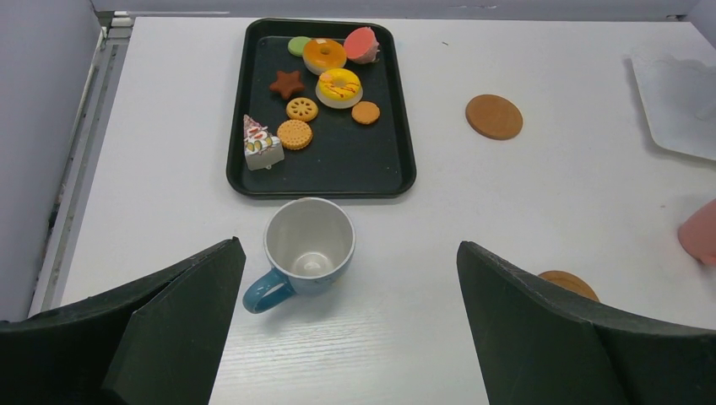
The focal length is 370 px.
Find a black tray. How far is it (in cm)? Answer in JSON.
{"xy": [354, 164], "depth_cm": 50.0}
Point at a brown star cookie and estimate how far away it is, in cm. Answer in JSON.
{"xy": [287, 84], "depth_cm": 53.9}
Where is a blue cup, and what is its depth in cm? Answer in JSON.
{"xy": [309, 234], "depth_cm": 38.8}
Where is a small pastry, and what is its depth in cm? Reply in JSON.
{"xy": [324, 52], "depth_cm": 56.4}
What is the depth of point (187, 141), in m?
0.492
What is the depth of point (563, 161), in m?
0.542
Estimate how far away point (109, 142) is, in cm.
47.9
